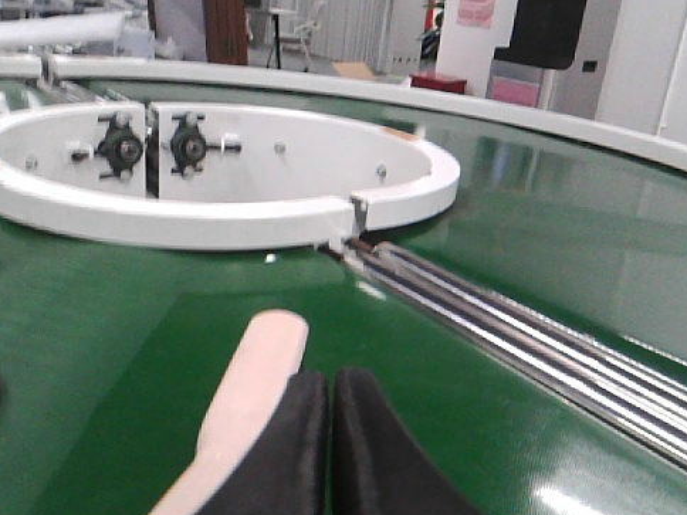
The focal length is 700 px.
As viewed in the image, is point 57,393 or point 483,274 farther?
point 483,274

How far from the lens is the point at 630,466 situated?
16.90 inches

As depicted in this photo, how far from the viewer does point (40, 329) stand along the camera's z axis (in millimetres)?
504

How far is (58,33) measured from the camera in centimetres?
191.5

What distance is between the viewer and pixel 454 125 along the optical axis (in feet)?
4.940

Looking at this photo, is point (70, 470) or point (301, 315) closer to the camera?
point (70, 470)

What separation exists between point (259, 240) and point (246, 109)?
1.911ft

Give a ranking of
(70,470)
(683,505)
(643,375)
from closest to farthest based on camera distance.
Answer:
1. (70,470)
2. (683,505)
3. (643,375)

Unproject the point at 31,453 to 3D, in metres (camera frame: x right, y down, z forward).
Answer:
(-0.170, 0.107, 0.383)

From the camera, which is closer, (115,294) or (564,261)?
(115,294)

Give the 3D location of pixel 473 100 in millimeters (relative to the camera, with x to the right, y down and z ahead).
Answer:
(308, -376, 1676)

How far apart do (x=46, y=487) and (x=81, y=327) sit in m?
0.173

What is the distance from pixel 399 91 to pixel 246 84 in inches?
14.73

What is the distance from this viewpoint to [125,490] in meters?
0.363

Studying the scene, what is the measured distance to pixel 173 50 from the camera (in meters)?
2.264

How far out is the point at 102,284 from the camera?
0.582m

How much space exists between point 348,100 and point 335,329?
4.001 feet

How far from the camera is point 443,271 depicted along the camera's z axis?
701mm

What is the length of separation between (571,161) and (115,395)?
1.034 meters

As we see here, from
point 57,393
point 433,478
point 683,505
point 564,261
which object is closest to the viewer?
point 433,478

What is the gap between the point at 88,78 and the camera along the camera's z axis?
5.133 feet

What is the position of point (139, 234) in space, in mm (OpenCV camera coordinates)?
(-191, -21, 654)

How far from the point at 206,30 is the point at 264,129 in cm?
106.0
